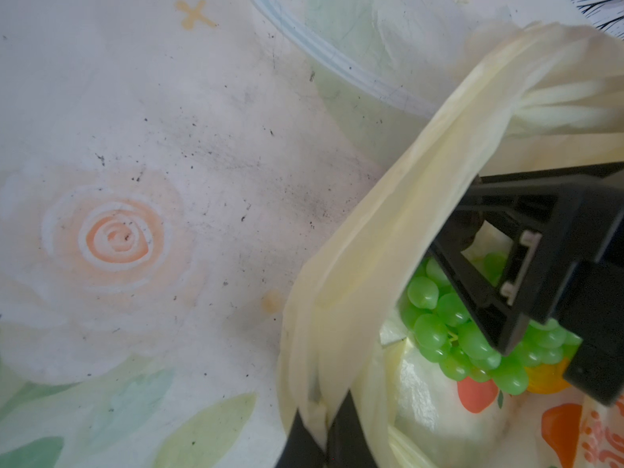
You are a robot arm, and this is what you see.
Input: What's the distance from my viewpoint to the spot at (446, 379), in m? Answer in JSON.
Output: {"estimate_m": 0.185}
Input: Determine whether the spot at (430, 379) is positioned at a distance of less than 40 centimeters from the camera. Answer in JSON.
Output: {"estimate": true}
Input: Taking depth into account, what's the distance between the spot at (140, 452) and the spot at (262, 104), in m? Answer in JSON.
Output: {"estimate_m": 0.183}
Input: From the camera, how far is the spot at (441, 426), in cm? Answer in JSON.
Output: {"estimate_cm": 18.0}
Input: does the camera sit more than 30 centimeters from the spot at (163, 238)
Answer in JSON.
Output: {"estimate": false}
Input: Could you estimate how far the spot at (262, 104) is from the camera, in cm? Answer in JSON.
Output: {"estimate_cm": 17.2}
